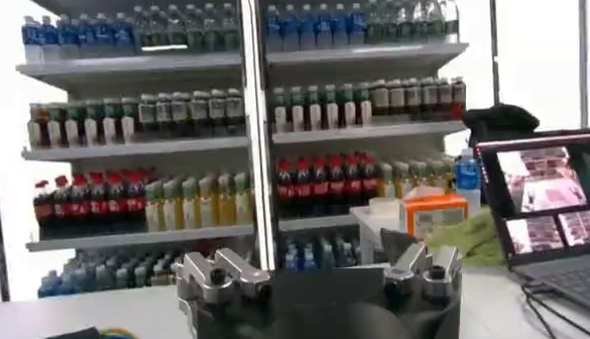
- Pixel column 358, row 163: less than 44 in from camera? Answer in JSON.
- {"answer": false}
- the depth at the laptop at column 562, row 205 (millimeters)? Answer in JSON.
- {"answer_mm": 589}
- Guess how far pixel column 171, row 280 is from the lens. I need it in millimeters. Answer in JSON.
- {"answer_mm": 1351}
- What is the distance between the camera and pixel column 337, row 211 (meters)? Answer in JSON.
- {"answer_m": 1.382}
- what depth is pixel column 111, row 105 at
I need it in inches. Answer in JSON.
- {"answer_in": 54.9}
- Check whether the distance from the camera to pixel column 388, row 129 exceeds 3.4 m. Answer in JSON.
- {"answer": false}
